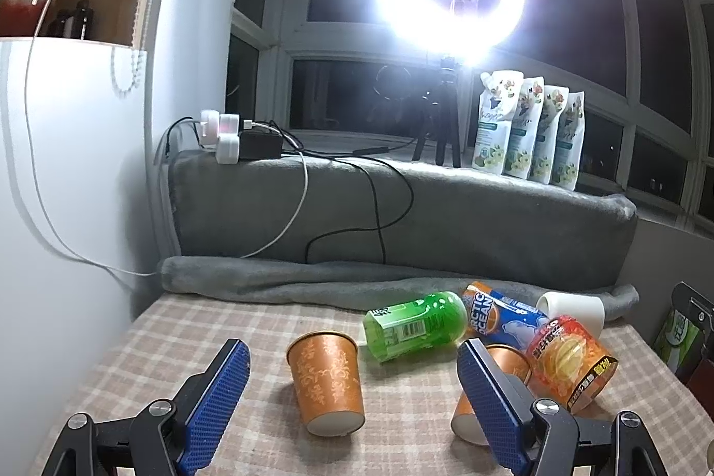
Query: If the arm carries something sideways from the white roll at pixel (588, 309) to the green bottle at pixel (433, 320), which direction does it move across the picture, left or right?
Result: Left.
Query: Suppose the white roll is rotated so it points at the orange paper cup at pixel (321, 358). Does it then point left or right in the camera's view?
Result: Left.
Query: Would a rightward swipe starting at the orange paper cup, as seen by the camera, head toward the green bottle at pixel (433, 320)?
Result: Yes.
